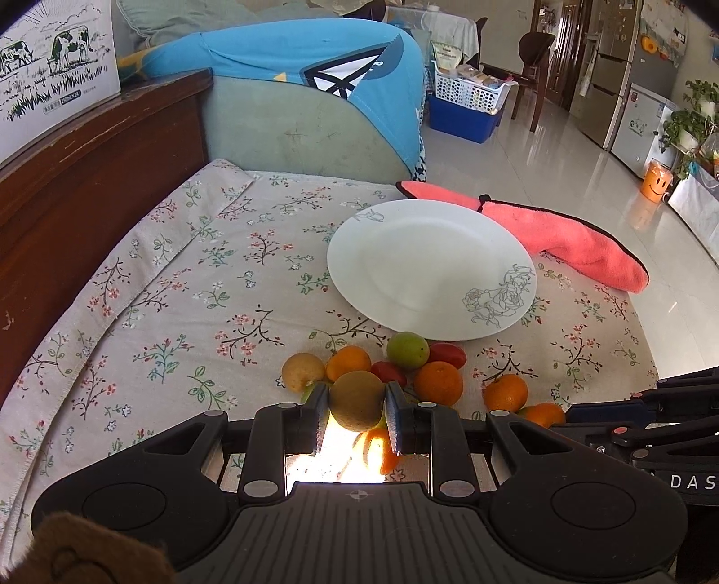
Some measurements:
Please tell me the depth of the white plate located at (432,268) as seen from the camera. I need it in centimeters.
32.2 cm
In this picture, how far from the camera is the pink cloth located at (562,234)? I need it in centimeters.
33.0 cm
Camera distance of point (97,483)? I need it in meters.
0.049 m
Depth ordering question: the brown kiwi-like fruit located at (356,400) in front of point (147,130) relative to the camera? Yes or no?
Yes
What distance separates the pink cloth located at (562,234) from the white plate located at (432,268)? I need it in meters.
0.169 m
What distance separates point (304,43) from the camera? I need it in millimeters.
325 mm
